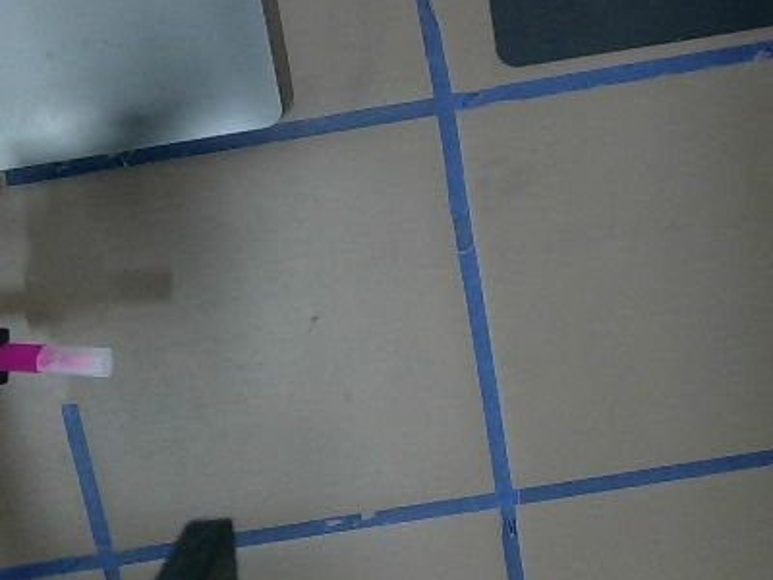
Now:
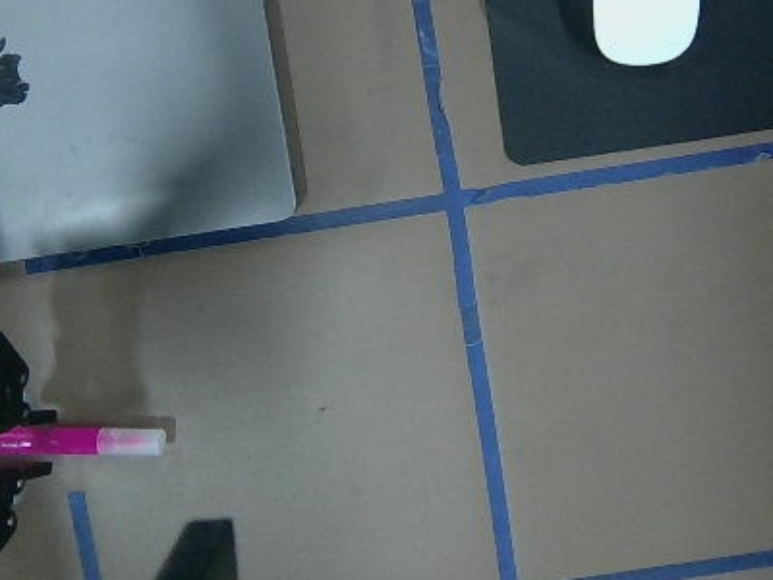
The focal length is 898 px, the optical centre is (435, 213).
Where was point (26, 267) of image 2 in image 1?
[6, 179]
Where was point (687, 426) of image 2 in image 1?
[681, 330]
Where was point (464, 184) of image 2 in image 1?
[455, 87]
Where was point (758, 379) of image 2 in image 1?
[753, 283]
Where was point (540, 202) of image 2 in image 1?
[533, 104]
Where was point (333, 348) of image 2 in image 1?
[323, 257]
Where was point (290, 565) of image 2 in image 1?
[285, 473]
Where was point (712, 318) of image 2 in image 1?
[707, 221]
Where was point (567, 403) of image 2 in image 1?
[560, 309]
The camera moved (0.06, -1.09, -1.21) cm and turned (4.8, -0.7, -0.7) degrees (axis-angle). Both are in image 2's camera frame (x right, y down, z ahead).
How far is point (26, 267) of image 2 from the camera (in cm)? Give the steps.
Match in image 1: (6, 179)
Lens distortion: small
With the camera's turn undone = (6, 179) rotated by (-4.8, 0.7, 0.7) degrees = (19, 249)
Shift in y = 249 − 267 = -18 px
Pixels from centre = 249 − 213 = 36 px
Depth = (focal length × move down − pixels from centre × move ahead) / shift = (898 × (-1.09) − 36 × (-1.21)) / (-18) = (-978.82 − (-43.56)) / (-18) = -935.26 / (-18) = 52.0 cm
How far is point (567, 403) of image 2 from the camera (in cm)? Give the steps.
Match in image 1: (560, 309)
Lens distortion: small
With the camera's turn undone = (560, 309) rotated by (-4.8, 0.7, 0.7) degrees = (571, 388)
Shift in y = 388 − 403 = -15 px
Pixels from centre = 388 − 213 = 175 px
Depth = (focal length × move down − pixels from centre × move ahead) / shift = (898 × (-1.09) − 175 × (-1.21)) / (-15) = (-978.82 − (-211.75)) / (-15) = -767.07 / (-15) = 51.1 cm
